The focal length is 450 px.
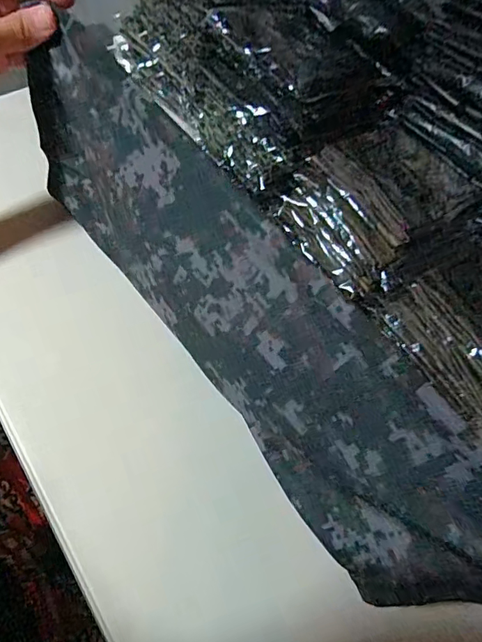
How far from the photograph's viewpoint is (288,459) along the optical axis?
0.366m

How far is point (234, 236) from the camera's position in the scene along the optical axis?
0.290 metres

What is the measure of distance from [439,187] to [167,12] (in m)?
0.326

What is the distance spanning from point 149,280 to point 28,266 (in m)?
0.159

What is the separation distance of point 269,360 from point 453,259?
0.216m

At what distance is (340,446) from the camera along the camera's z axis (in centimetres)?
28.2

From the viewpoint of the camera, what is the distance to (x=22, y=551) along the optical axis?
1.437 feet

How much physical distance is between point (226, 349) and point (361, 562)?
17.6 cm

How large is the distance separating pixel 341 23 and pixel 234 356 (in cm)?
35.8

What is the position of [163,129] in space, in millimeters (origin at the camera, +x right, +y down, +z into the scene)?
(-52, -118, 295)

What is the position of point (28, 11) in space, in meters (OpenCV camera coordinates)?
(-0.151, -0.213, 0.321)

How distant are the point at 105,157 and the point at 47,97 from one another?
81 millimetres

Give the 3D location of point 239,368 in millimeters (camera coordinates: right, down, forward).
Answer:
(-4, 38, 331)

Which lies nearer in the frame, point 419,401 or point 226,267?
point 419,401

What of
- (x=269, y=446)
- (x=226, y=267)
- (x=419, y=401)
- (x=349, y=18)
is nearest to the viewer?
(x=419, y=401)

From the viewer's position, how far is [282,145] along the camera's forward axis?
446 mm

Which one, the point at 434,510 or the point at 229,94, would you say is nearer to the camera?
the point at 434,510

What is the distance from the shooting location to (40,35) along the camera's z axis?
0.328m

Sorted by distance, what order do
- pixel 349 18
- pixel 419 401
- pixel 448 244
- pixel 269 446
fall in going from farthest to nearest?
pixel 349 18 → pixel 448 244 → pixel 269 446 → pixel 419 401

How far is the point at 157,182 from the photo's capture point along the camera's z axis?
321mm

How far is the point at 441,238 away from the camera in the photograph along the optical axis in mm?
434

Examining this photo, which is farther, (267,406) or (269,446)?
(269,446)

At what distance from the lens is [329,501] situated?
337mm
